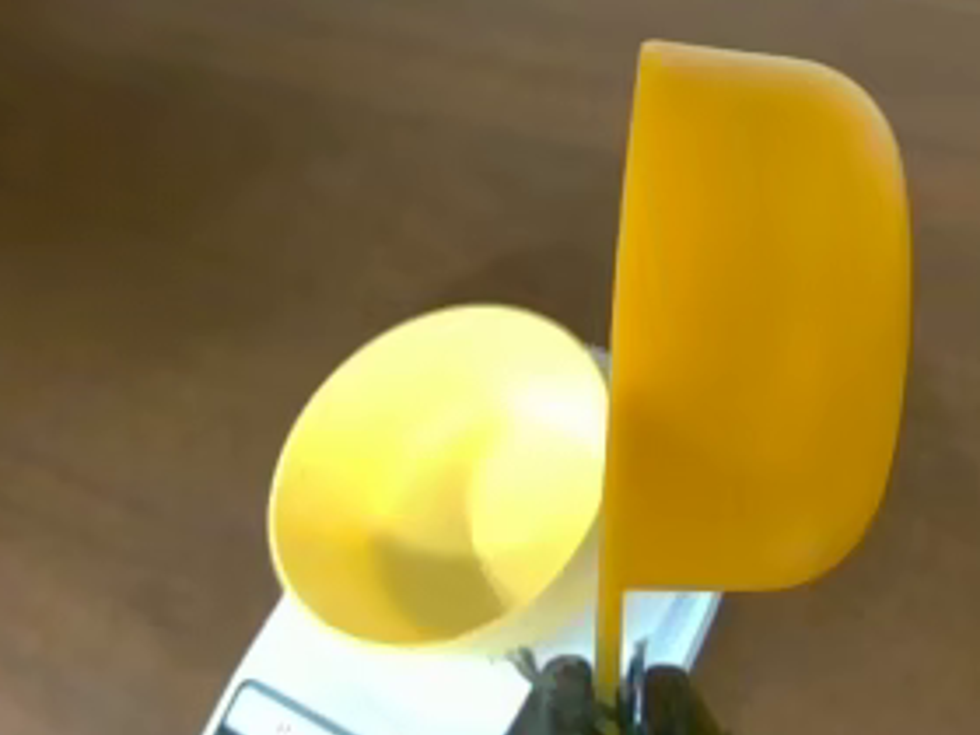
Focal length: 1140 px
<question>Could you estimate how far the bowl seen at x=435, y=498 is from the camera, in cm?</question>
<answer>approx. 40.7 centimeters</answer>
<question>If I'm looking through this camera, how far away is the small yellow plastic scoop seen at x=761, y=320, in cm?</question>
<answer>approx. 10.1 centimeters</answer>
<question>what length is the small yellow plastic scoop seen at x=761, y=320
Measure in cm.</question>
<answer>approx. 4.9 centimeters</answer>
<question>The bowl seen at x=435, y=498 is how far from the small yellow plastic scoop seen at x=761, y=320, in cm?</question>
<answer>approx. 32.4 centimeters</answer>
